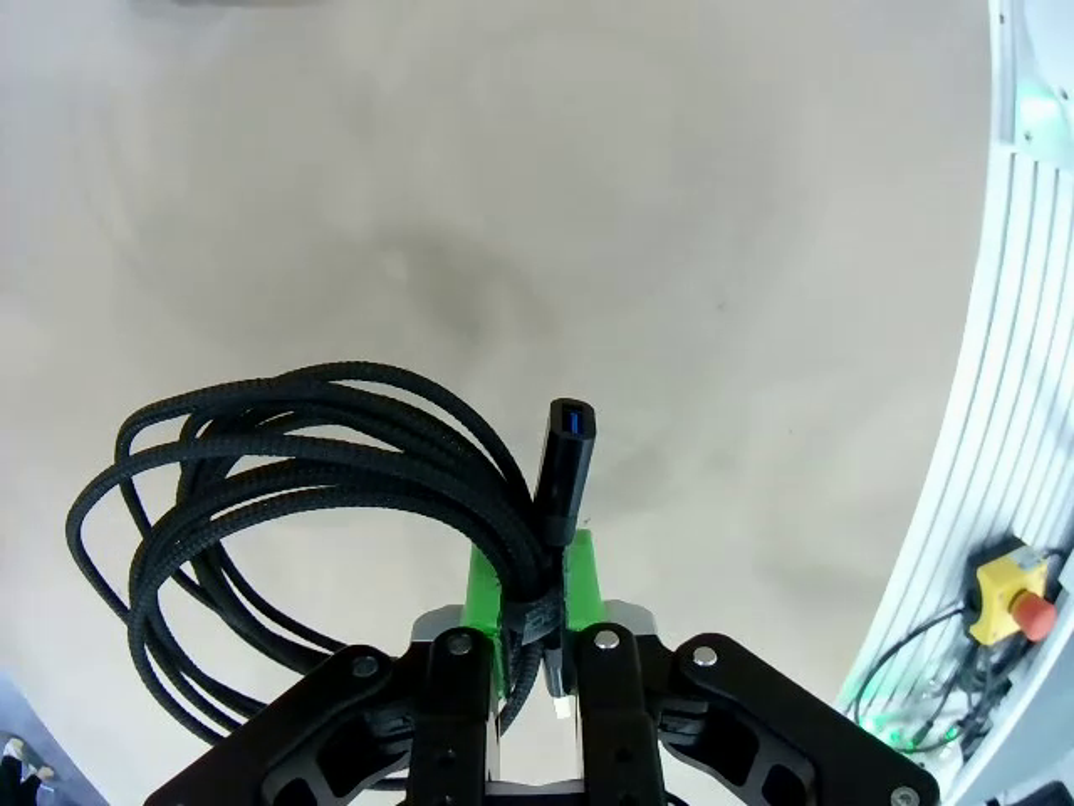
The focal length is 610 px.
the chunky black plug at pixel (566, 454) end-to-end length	3.4 cm
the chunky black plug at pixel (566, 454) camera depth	12.5 cm
